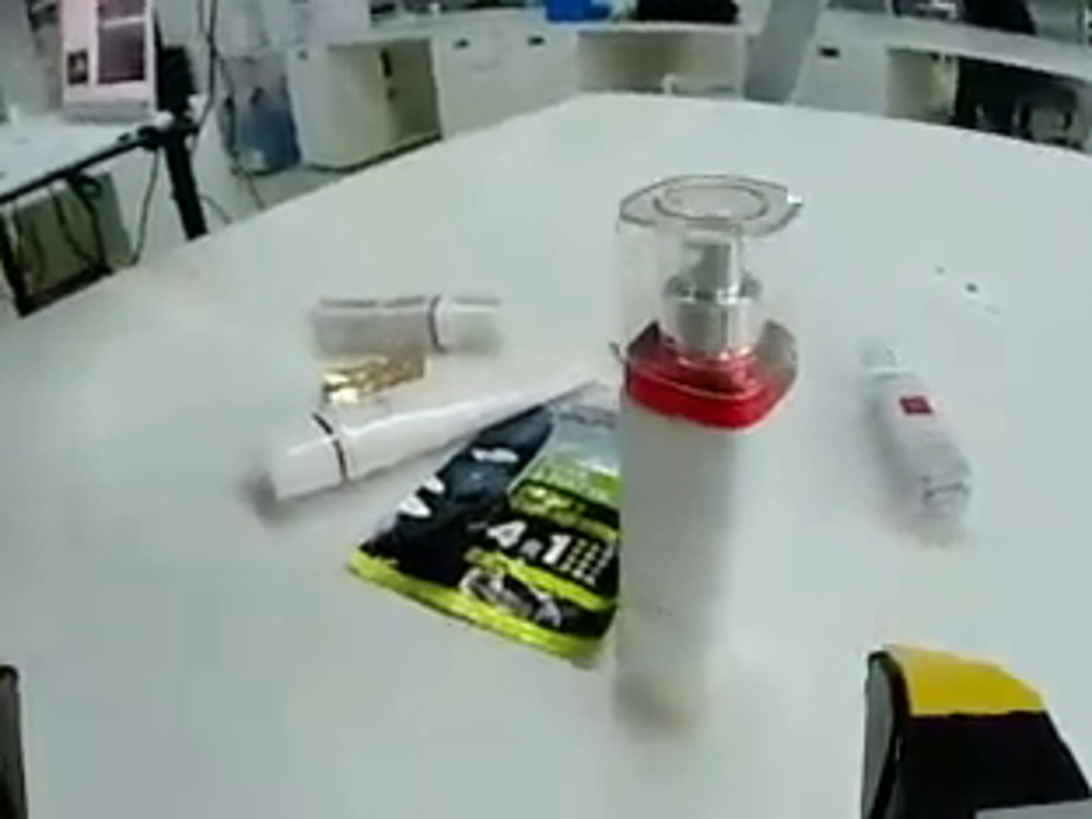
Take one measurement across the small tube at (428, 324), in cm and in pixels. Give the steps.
Physical size ~ 12.3 cm
Edge pixels: (313, 329), (498, 322)
Apparent size = sqrt((498 - 313)**2 + (329 - 322)**2) = 185 px
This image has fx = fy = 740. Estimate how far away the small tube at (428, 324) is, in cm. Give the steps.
Distance = focal length * physical size / apparent size = 740 * 12.3 / 185 = 49.2 cm
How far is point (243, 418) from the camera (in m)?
0.434
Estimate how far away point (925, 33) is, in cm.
219.7
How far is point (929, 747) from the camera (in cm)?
6.7
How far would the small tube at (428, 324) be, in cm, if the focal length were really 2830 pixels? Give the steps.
Distance = focal length * physical size / apparent size = 2830 * 12.3 / 185 = 188.2 cm
